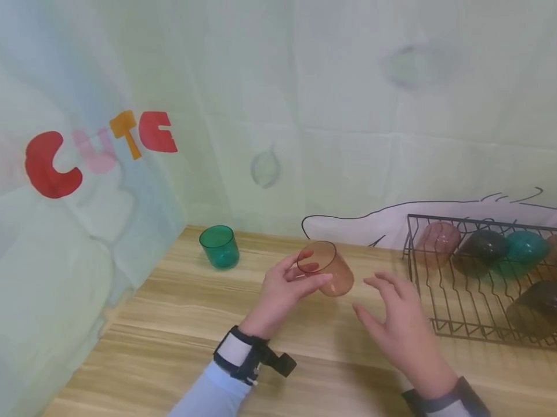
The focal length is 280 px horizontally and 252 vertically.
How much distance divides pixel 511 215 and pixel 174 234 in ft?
2.54

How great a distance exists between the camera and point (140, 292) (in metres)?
0.64

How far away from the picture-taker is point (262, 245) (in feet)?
2.53

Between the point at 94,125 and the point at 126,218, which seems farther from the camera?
the point at 126,218

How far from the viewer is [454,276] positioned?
56.3cm

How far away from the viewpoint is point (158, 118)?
57.7 centimetres

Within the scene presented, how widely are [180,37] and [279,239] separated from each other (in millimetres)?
505

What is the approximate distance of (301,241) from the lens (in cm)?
73.6

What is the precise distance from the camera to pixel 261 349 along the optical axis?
395mm

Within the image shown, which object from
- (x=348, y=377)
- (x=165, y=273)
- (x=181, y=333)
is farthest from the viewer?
(x=165, y=273)

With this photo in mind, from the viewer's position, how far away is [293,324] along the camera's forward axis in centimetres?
55.1

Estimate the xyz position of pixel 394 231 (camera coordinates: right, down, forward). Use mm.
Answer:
(273, 59, 646)

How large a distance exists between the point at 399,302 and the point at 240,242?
48.3 centimetres

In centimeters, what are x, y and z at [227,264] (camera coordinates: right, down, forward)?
(-11.6, 14.2, 66.6)

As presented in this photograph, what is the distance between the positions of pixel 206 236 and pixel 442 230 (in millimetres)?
509

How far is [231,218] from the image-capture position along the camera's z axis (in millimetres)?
732

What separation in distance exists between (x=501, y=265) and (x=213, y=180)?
66.2cm

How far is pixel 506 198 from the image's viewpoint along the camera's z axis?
0.52m

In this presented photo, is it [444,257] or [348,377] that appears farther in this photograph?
[444,257]

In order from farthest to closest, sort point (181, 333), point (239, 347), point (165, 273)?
point (165, 273) → point (181, 333) → point (239, 347)

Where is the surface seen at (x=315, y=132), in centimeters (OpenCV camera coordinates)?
(6.7, -15.3, 51.1)

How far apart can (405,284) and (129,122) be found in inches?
22.58
